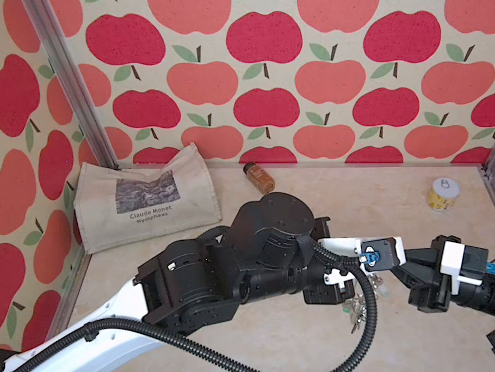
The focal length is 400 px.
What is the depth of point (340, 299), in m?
0.452
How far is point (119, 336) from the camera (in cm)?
37.2
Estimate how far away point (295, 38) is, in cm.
98.6
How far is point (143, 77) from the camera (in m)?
1.057
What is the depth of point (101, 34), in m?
0.971
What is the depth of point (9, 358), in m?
0.412
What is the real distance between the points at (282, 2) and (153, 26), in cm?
31.5
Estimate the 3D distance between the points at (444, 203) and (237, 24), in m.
0.712
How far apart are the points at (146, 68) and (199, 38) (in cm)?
16.9
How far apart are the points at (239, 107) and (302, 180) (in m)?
0.284
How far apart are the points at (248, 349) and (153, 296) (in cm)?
56.3
